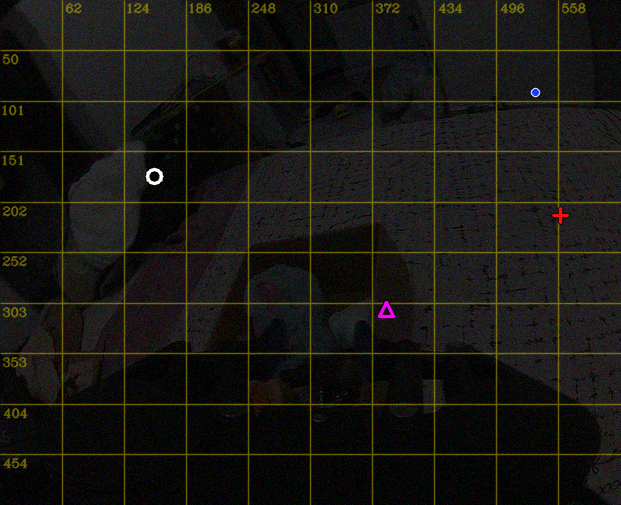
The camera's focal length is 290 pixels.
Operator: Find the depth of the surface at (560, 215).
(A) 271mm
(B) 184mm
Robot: (A)
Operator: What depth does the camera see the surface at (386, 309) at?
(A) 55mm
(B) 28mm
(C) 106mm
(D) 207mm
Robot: (D)
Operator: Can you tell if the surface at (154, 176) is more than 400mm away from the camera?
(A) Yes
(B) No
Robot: (A)
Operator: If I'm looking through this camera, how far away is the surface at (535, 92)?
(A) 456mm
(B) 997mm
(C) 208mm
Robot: (B)
